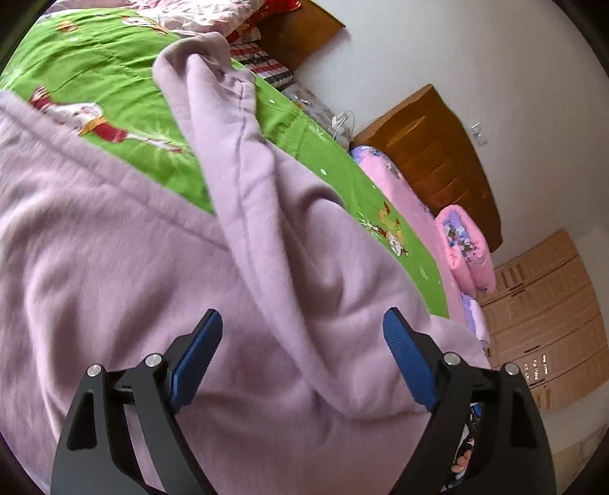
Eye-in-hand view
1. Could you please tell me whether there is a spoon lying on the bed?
No, there is no spoon visible on the bed.
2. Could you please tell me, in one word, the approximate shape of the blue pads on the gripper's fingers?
Rectangular
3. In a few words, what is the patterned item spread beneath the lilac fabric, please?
A green printed bedsheet
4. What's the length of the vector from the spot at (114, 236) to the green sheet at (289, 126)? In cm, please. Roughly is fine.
30
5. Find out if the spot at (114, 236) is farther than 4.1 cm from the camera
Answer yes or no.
Yes
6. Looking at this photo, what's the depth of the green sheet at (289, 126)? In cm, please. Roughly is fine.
32
